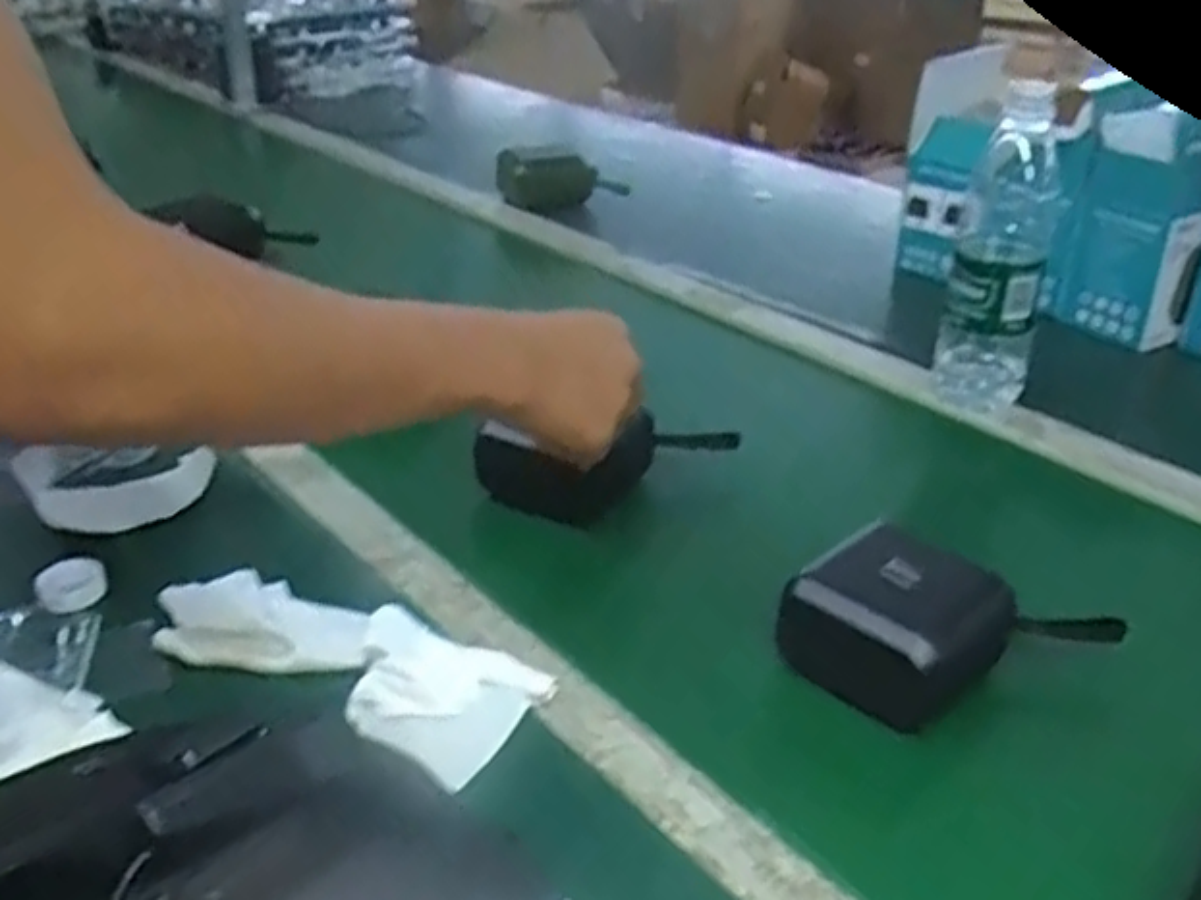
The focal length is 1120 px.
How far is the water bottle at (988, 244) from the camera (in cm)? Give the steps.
Edge pixels: (1034, 78), (972, 410)
Actual size ≈ 23.5 cm
Size in the image = √((1034 − 972)² + (410 − 78)²) = 338 px
Distance = focal length × actual size / size in the image = 1120 × 23.5 / 338 = 77.9 cm
